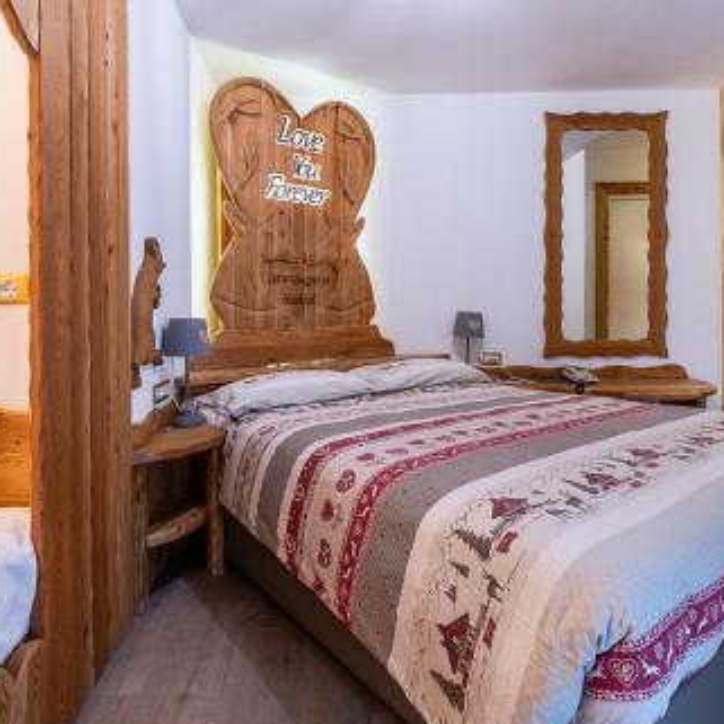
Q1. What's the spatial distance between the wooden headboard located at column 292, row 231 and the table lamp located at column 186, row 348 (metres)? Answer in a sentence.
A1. The distance is about 1.17 metres.

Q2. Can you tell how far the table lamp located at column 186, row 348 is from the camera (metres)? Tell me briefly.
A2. 2.82 metres from the camera.

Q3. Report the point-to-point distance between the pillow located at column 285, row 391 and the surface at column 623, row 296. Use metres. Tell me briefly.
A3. Best guess: 2.36 metres.

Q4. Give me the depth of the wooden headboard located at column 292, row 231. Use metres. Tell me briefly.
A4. Maybe 3.73 metres.

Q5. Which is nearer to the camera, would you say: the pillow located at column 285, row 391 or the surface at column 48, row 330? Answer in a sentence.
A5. That's the surface at column 48, row 330.

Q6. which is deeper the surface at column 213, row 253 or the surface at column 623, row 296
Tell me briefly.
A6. the surface at column 623, row 296

